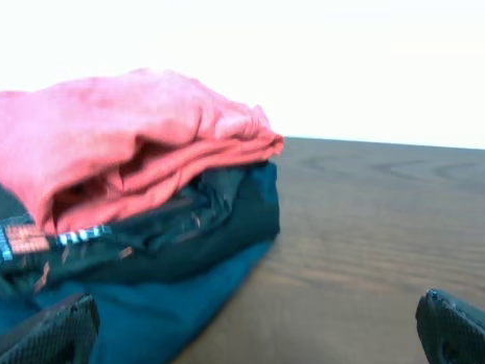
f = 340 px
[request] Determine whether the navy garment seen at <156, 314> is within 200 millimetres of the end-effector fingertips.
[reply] Yes
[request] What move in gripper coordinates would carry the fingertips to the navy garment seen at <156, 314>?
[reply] 70 millimetres left, 107 millimetres down, 100 millimetres forward
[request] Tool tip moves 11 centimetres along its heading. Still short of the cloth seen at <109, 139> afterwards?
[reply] Yes
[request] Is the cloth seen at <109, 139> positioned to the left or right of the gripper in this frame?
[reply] Left
